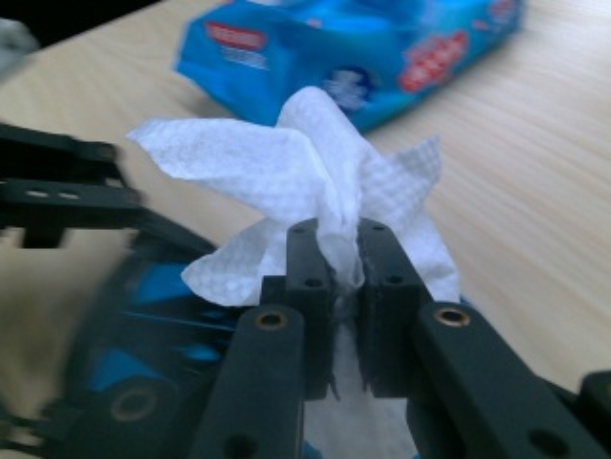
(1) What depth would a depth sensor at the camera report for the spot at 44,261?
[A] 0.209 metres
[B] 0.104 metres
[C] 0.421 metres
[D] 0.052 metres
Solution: A
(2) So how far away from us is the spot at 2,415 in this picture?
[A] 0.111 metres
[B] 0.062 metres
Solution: A
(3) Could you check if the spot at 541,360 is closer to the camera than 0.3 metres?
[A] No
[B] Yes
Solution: B
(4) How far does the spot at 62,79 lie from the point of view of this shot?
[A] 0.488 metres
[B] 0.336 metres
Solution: B
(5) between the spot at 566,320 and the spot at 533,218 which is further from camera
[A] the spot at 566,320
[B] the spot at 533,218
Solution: B
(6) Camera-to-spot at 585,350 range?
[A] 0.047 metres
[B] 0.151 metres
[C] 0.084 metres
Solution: B
